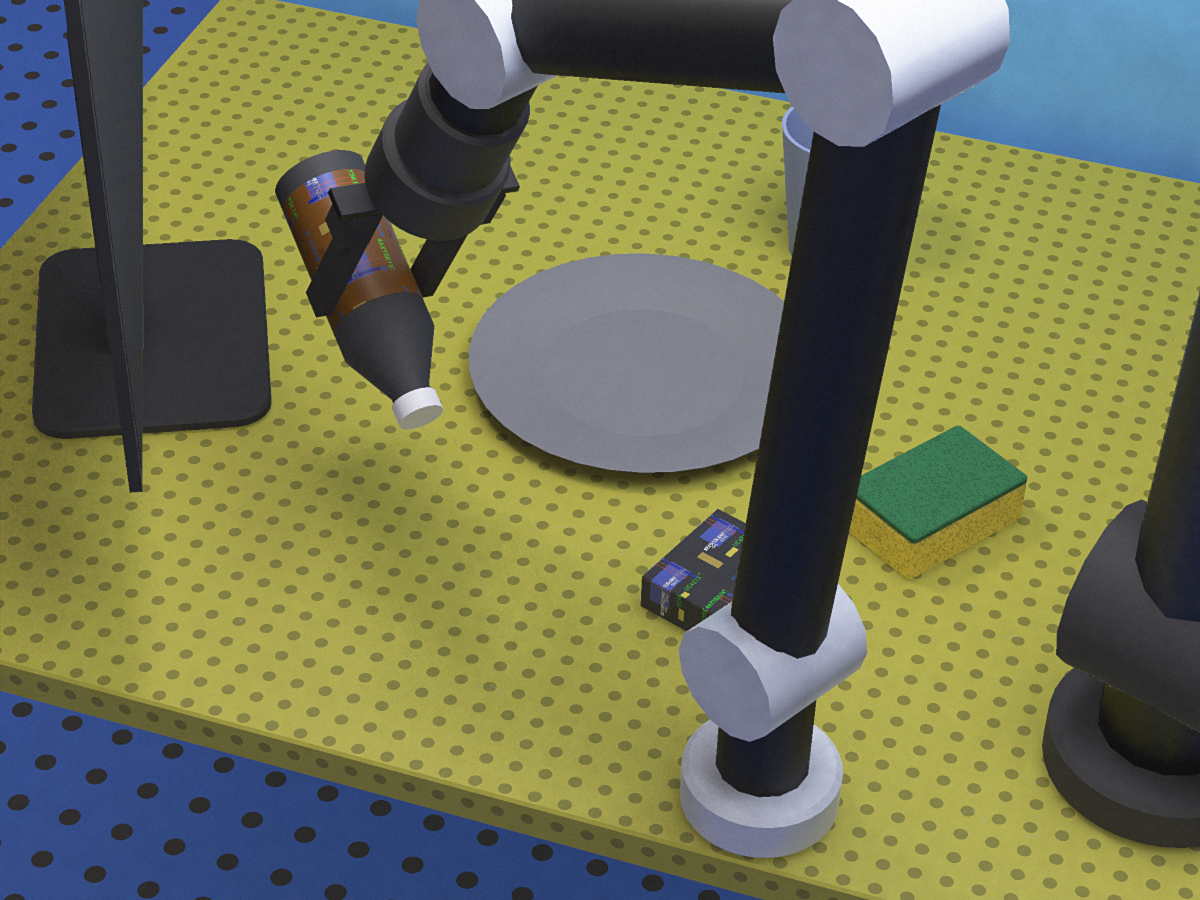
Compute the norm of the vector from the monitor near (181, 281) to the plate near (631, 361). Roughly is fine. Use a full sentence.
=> The distance separating the monitor near (181, 281) and the plate near (631, 361) is roughly 1 ft.
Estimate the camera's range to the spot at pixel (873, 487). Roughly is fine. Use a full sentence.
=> The distance from the camera to the spot at pixel (873, 487) is 6 ft.
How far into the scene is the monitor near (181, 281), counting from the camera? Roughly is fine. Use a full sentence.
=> Measured from the camera, the monitor near (181, 281) is 6 ft away.
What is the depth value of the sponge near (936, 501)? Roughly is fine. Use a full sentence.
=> The sponge near (936, 501) lies at roughly 6 ft from the camera.
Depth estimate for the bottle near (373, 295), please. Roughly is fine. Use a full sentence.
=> From the lens, the bottle near (373, 295) is about 5 ft away.
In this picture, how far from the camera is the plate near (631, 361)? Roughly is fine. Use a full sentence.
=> In this image, the depth of the plate near (631, 361) is roughly 6 ft.
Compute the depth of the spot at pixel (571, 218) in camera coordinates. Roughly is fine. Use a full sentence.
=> Along the camera's viewing axis, the spot at pixel (571, 218) is 7 ft out.
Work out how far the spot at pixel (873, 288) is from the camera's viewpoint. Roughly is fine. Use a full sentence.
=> The spot at pixel (873, 288) is at a depth of 4 ft.
